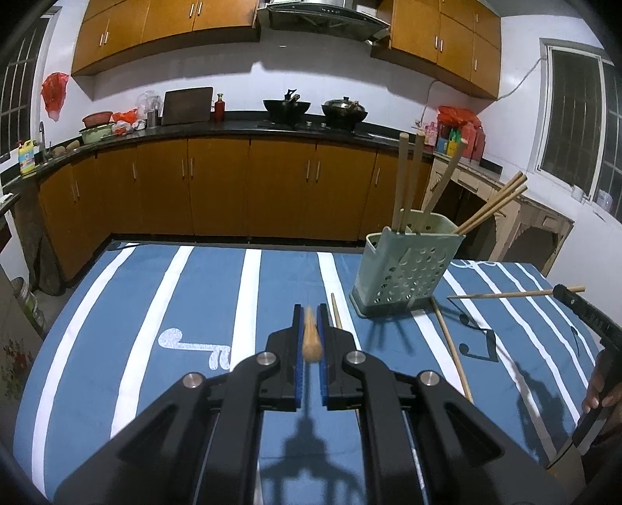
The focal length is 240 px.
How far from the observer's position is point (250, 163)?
1315 mm

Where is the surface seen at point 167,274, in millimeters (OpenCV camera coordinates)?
(-241, 35, 350)

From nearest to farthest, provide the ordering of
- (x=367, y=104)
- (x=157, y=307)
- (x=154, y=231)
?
(x=157, y=307), (x=154, y=231), (x=367, y=104)

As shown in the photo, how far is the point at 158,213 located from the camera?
1399 mm

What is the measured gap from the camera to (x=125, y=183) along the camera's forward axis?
48.17 inches

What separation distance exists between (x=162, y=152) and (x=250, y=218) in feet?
2.435

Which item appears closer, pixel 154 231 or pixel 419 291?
pixel 419 291

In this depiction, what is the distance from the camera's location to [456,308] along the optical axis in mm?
373

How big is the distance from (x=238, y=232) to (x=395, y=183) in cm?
111.6

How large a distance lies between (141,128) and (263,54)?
3.793 feet

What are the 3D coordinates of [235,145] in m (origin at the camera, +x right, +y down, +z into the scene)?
(-0.437, -0.627, 1.241)

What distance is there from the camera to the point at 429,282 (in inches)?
13.04

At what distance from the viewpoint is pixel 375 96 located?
5.347 ft

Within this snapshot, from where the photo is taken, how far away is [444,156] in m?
1.239

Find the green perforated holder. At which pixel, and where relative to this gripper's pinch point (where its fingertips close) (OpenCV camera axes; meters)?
(408, 272), offset (0.132, -0.009, 0.171)

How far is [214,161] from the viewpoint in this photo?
1272mm

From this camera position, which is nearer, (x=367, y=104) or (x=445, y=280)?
(x=445, y=280)

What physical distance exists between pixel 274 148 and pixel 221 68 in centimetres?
98.0
